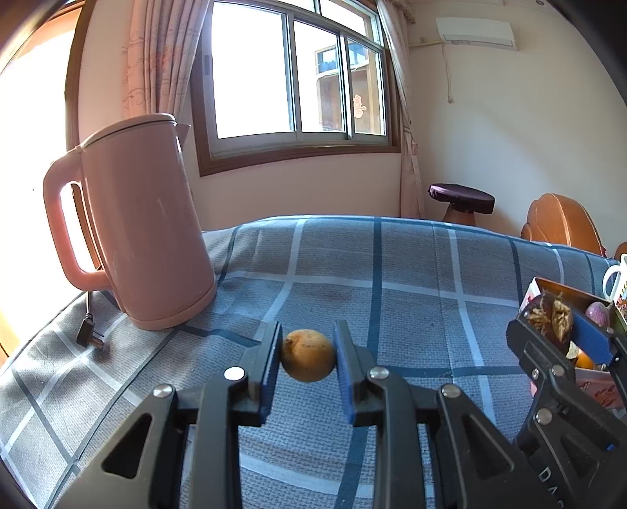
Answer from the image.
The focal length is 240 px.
Say the depth of the pink electric kettle at (141, 235). Reply in plain English.
As far as I can tell, the pink electric kettle at (141, 235) is 0.199 m from the camera.
Next: the blue checked tablecloth at (412, 274) or the small round tan fruit at (308, 354), which is closer to the camera? Reply in plain English.
Measured from the camera, the closer of the blue checked tablecloth at (412, 274) and the small round tan fruit at (308, 354) is the small round tan fruit.
Relative to the camera, is the spot at (135, 124) nearer than the spot at (140, 239)? Answer yes or no.
Yes.
